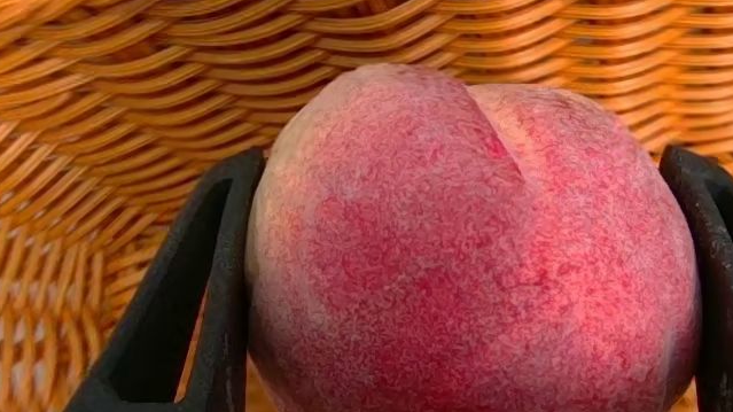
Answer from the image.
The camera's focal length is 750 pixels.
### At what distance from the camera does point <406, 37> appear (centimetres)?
The camera is 14.8 centimetres from point <406, 37>.

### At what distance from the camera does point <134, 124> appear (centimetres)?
The depth is 17.0 centimetres.

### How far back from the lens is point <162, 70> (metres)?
Maybe 0.156 metres.

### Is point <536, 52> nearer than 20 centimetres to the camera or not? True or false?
true

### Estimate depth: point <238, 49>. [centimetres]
15.1 centimetres or so.

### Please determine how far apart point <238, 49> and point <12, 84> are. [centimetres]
Just about 4.7 centimetres.

